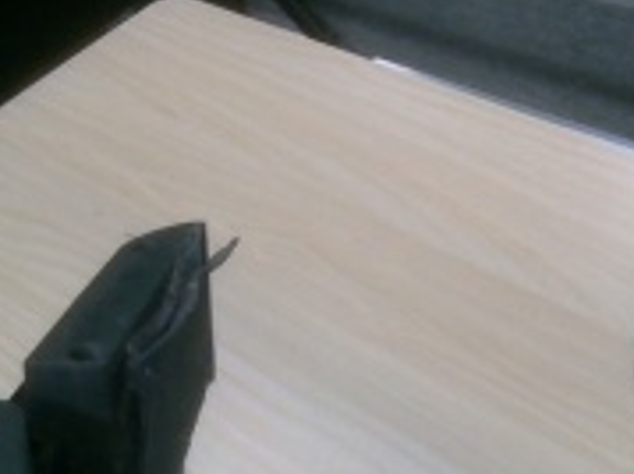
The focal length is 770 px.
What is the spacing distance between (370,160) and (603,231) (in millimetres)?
145

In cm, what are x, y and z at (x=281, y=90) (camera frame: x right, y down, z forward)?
(-2.4, -10.2, 53.4)

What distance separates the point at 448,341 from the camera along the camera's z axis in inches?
14.82

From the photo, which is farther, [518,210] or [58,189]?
[58,189]

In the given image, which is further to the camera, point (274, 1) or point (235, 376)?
point (274, 1)

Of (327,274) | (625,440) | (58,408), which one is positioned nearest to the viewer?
(58,408)

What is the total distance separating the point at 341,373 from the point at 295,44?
284mm

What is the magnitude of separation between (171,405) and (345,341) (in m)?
0.307

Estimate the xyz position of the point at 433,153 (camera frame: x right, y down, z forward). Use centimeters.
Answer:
(7.2, -5.1, 46.6)

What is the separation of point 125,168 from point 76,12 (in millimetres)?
989

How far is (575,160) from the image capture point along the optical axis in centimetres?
44.1

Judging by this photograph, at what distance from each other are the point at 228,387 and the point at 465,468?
121 millimetres

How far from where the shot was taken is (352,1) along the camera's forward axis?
1.752 metres

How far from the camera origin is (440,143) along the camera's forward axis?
1.546ft

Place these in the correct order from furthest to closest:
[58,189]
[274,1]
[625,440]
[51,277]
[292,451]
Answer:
[274,1], [58,189], [51,277], [292,451], [625,440]

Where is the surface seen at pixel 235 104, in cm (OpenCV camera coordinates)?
(-5.5, -9.1, 53.0)

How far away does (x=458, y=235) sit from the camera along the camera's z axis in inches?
16.54

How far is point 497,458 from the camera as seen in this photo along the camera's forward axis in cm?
33.4

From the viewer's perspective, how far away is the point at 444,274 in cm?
40.4

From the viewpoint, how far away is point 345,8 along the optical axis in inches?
68.41

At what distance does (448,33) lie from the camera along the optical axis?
1602mm

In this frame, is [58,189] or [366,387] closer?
[366,387]

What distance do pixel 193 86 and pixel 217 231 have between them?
0.147 metres
